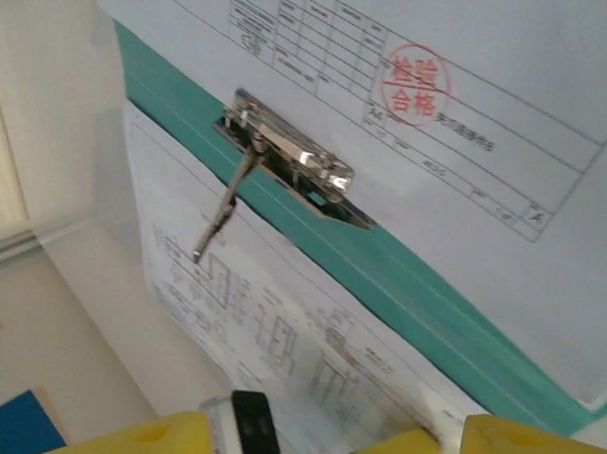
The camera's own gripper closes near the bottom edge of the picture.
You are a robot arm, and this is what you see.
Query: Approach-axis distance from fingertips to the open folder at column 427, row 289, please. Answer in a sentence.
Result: Counting only the direction the gripper points, the open folder at column 427, row 289 is ahead of the jaw tips by 9.6 cm.
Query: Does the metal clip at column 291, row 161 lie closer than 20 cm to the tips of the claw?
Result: Yep
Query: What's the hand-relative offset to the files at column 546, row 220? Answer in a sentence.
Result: Using the gripper's own axes, the move from the fingertips to the files at column 546, row 220 is 6.2 cm to the right, 2.3 cm up and 6.1 cm forward.
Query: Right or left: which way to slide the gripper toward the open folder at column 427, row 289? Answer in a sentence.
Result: The open folder at column 427, row 289 lies to the gripper's right.
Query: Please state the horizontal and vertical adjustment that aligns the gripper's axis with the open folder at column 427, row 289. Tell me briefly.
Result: Shift 3.7 cm to the right and 2.0 cm down.
